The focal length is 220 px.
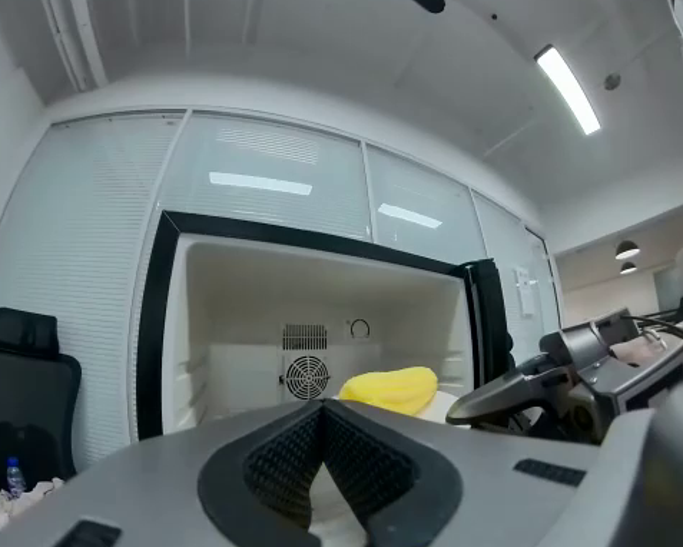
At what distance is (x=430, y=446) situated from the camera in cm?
5.8

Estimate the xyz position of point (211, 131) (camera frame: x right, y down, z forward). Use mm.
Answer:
(-677, -790, 947)

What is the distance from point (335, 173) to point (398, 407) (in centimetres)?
119.6

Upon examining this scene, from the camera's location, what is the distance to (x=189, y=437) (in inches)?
2.11

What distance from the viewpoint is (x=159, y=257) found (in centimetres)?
13.9

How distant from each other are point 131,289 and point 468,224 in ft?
6.838

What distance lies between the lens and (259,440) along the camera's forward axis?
0.059 metres

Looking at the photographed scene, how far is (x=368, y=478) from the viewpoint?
0.064 metres

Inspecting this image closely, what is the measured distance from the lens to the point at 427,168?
1.576 metres

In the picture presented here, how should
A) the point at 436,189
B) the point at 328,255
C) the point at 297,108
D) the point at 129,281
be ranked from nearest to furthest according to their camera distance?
the point at 328,255, the point at 129,281, the point at 297,108, the point at 436,189

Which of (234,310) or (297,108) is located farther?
(297,108)

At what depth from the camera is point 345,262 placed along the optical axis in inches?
8.58

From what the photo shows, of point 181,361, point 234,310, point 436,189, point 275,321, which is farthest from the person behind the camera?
point 436,189

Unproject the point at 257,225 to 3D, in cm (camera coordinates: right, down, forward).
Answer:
(-7.5, -4.4, 18.4)

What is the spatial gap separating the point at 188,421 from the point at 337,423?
16.7 centimetres

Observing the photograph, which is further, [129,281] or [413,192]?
[413,192]

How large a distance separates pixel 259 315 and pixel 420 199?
1.367 m

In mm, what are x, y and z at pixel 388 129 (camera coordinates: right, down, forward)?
(382, -1133, 1552)

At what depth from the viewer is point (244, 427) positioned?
67 mm

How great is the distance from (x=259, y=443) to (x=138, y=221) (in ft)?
3.491

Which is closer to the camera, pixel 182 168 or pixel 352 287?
pixel 352 287

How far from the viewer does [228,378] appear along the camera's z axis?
29.5 cm

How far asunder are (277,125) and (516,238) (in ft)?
7.949
